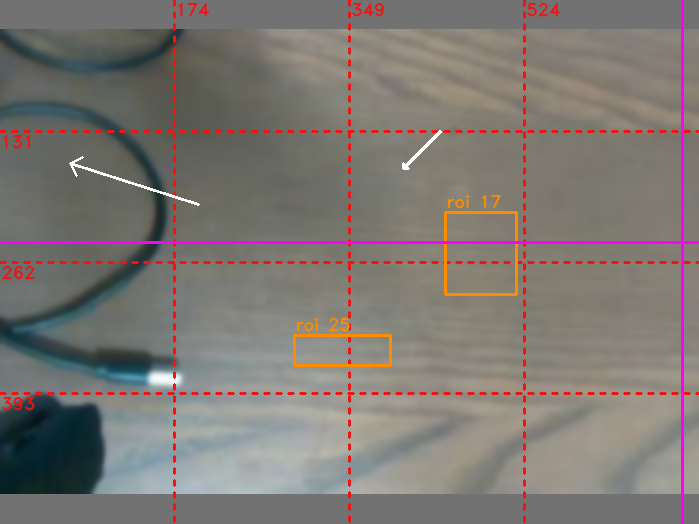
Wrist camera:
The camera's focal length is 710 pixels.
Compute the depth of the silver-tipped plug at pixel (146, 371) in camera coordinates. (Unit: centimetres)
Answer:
30.8
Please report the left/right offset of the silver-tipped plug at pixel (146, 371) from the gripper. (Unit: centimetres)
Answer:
11.6 to the left
